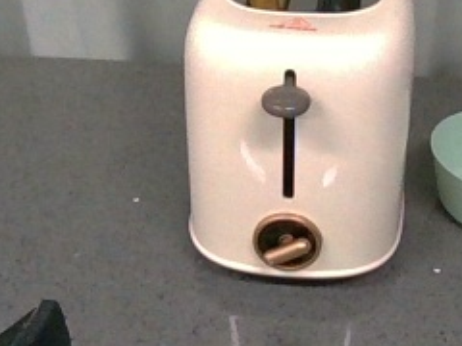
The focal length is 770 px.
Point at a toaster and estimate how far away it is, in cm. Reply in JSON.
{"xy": [297, 93], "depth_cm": 38.0}
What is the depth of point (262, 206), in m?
0.431
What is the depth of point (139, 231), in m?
0.518
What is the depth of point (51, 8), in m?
0.724
